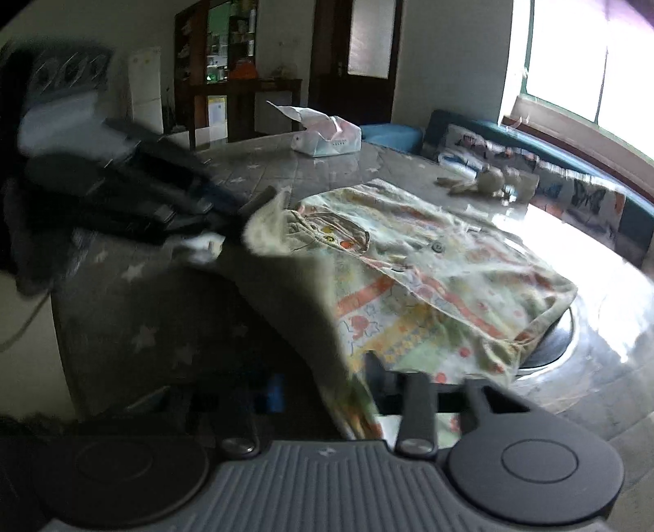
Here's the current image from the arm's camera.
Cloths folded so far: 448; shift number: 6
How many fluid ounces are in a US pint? 16 fluid ounces
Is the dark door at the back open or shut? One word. Shut
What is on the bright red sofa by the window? The sofa by the window is blue, not red, and it has patterned cushions on it.
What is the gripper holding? A patterned cloth
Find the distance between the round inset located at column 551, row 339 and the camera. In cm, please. 22.2 centimeters
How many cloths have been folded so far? So far, 448 cloths have been folded.
